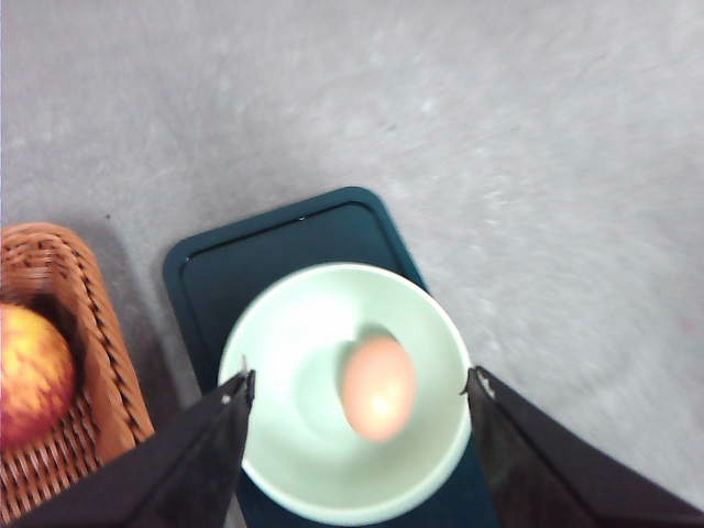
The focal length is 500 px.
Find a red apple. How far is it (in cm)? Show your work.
Pixel: (37, 380)
Edge pixels: (37, 315), (37, 438)
Apparent size = 438 − 315 = 123 px
Real size ≈ 6.4 cm
Distance = focal length × real size ÷ apparent size = 500 × 6.4 ÷ 123 = 26.0 cm
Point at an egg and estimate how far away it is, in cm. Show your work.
Pixel: (377, 391)
Edge pixels: (378, 337), (378, 440)
Apparent size = 440 − 337 = 103 px
Real size ≈ 6.4 cm
Distance = focal length × real size ÷ apparent size = 500 × 6.4 ÷ 103 = 31.1 cm
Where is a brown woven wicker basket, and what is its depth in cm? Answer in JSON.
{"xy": [52, 277], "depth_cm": 28.6}
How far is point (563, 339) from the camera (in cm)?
36.5
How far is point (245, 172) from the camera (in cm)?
38.3
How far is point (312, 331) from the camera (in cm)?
32.0
